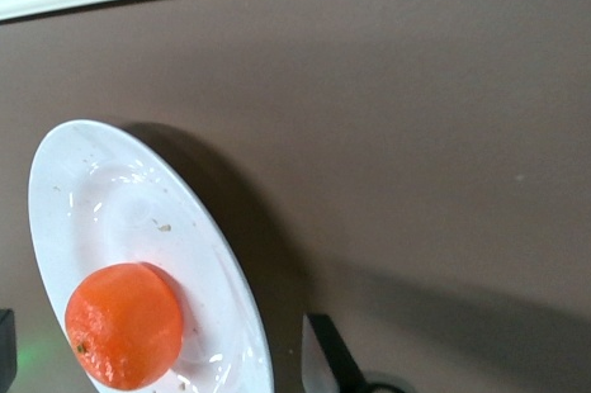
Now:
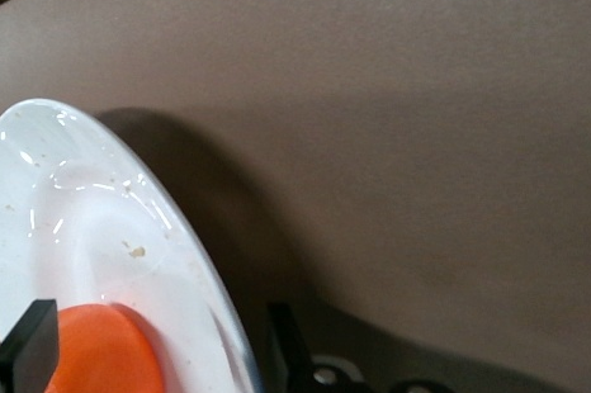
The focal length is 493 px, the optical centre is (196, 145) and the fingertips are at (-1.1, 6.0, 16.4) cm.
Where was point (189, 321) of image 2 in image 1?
[204, 277]
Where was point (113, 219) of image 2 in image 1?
[144, 203]
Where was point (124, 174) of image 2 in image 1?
[156, 174]
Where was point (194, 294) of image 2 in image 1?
[209, 260]
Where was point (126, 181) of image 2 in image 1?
[157, 179]
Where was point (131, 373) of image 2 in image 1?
[161, 313]
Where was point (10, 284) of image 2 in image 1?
[55, 244]
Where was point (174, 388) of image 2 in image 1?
[190, 322]
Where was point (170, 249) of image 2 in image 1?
[193, 228]
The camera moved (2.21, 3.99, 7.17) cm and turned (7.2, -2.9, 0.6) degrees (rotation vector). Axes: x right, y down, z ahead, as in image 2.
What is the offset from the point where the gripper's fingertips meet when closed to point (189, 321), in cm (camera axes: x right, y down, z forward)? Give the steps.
Match in image 1: (204, 277)
Lens distortion: small
With the camera's turn undone = (204, 277) rotated by (-7.2, 2.9, -0.6) degrees = (232, 346)
Shift in x = 232 − 189 = 43 px
Pixels from centre = 232 − 196 = 36 px
Depth = (focal length × move right − pixels from centre × move ahead) / shift = (493 × 2.21 − 36 × 7.17) / 43 = (1089.53 − 258.12) / 43 = 831.41 / 43 = 19.3 cm
Right of the camera = (x − centre x) × depth / focal length = (189 − 196) × 19.3 / 493 = -0.3 cm
Down from the camera = (y − centre y) × depth / focal length = (321 − 145) × 19.3 / 493 = 6.9 cm
Offset = (right, down, depth) − fingertips = (-0.3, 6.9, 19.3) − (-1.1, 6.0, 16.4) = (0.8, 0.9, 2.9) cm
Between the fingers? no
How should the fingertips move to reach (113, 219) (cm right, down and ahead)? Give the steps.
Match in image 1: (144, 203)
Lens distortion: small
With the camera's turn undone = (144, 203) rotated by (-7.2, 2.9, -0.6) degrees = (169, 267)
Shift in x = 169 − 113 = 56 px
Pixels from centre = 169 − 196 = -27 px
Depth = (focal length × move right − pixels from centre × move ahead) / shift = (493 × 2.21 − (-27) × 7.17) / 56 = (1089.53 − (-193.59)) / 56 = 1283.12 / 56 = 22.9 cm
Right of the camera = (x − centre x) × depth / focal length = (113 − 196) × 22.9 / 493 = -3.9 cm
Down from the camera = (y − centre y) × depth / focal length = (219 − 145) × 22.9 / 493 = 3.4 cm
Offset = (right, down, depth) − fingertips = (-3.9, 3.4, 22.9) − (-1.1, 6.0, 16.4) = (-2.8, -2.6, 6.5) cm
Between the fingers? no
